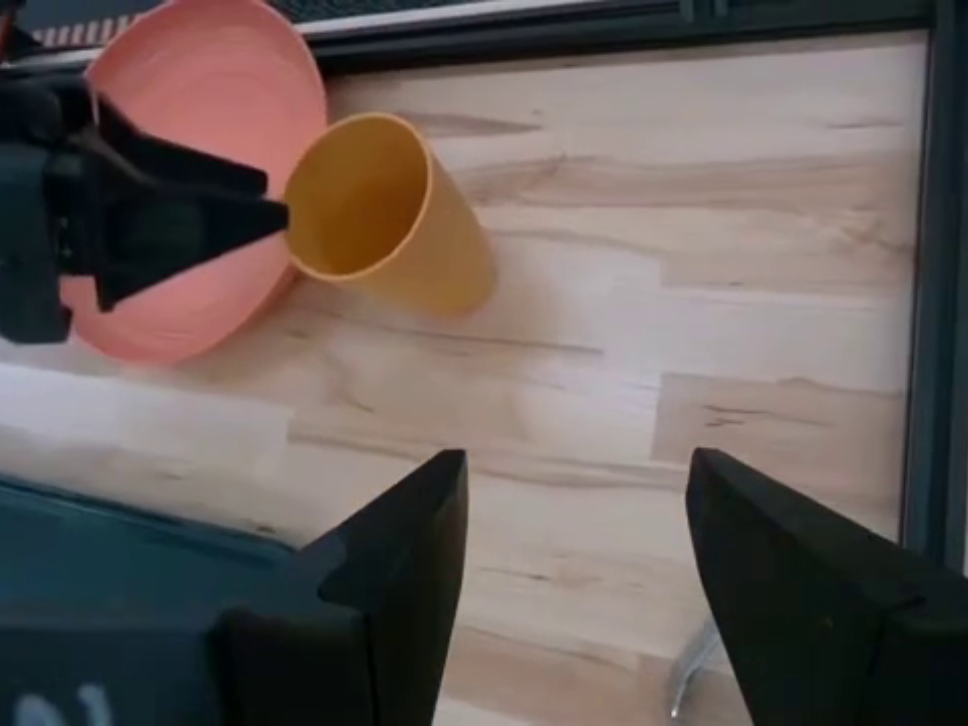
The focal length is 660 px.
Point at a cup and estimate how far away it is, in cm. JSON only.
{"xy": [396, 263], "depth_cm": 27.5}
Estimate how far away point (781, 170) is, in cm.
32.8
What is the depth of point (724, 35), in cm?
34.6
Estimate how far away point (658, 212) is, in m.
0.346
